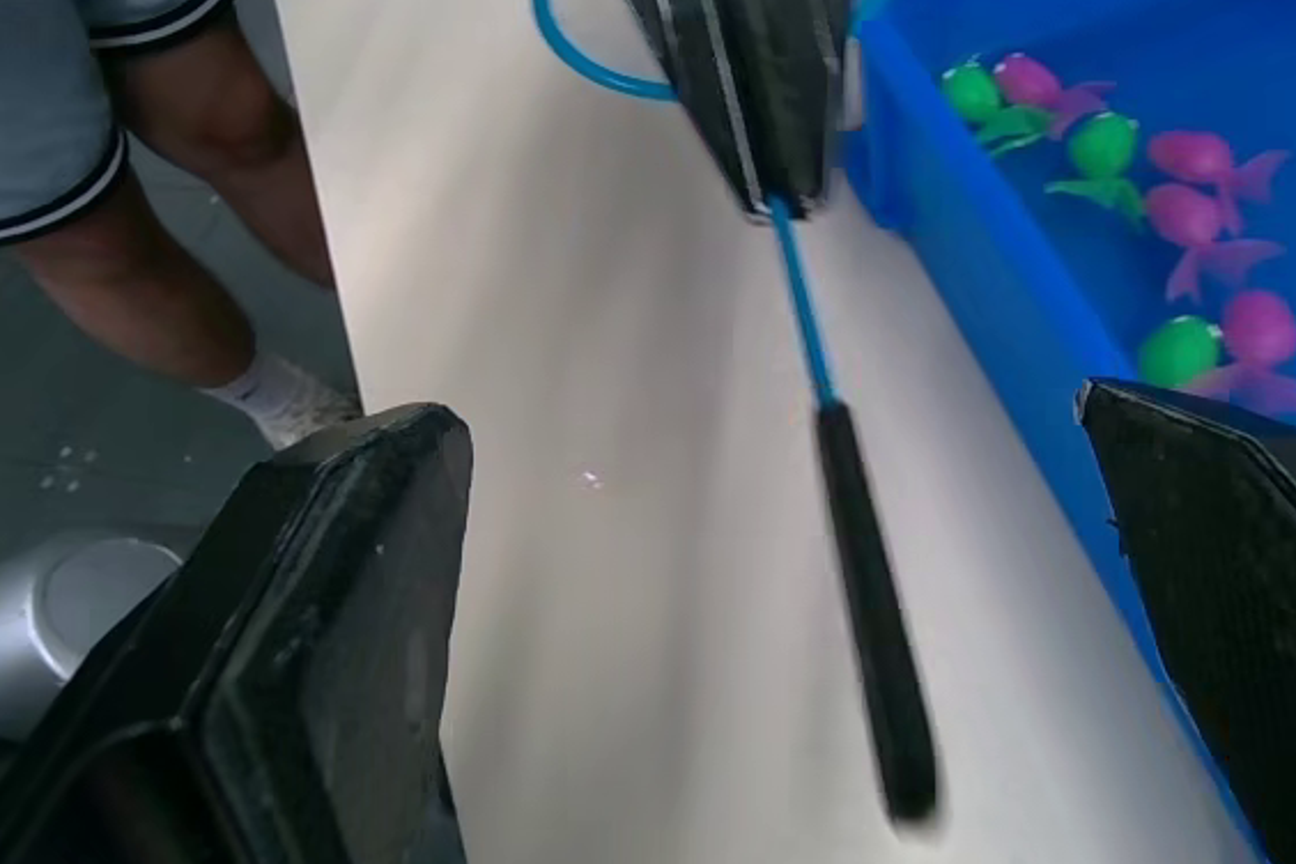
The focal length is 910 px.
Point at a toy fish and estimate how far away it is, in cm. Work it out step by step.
Position in the image: (1028, 86)
Edges: (998, 83), (1089, 113)
Apparent size = √((1089 − 998)² + (113 − 83)²) = 96 px
True size ≈ 2.9 cm
Depth = focal length × true size / apparent size = 910 × 2.9 / 96 = 27.5 cm
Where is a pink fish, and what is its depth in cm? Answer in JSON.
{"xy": [1198, 157], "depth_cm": 24.7}
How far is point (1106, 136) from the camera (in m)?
0.26
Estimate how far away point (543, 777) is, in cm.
22.4
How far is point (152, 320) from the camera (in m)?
0.82
